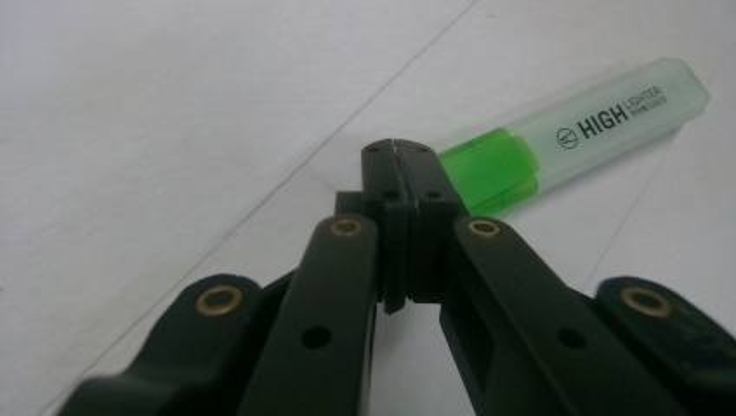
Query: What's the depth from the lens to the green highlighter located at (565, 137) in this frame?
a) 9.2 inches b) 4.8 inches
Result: b) 4.8 inches
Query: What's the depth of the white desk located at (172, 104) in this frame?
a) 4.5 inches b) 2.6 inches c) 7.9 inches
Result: a) 4.5 inches
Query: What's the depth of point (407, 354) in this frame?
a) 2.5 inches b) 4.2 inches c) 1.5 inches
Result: b) 4.2 inches
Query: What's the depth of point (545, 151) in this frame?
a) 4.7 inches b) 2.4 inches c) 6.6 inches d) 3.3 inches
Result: a) 4.7 inches
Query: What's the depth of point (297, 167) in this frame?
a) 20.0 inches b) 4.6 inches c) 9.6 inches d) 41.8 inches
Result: b) 4.6 inches
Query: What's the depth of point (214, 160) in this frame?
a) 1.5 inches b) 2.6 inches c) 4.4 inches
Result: c) 4.4 inches
